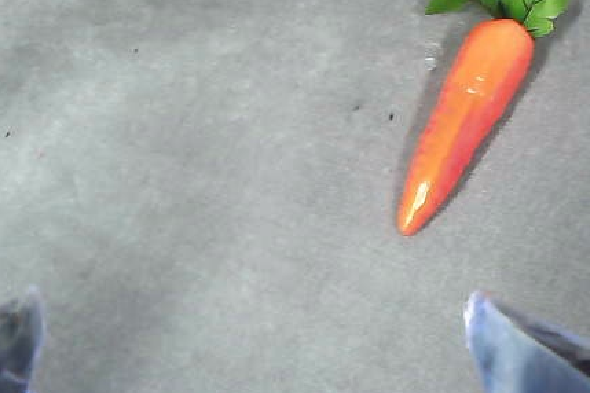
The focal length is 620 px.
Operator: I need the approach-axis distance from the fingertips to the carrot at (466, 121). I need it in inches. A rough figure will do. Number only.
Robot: 9
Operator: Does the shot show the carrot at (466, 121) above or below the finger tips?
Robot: above
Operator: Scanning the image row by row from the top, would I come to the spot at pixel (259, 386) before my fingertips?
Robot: no
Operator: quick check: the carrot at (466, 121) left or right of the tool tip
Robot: right
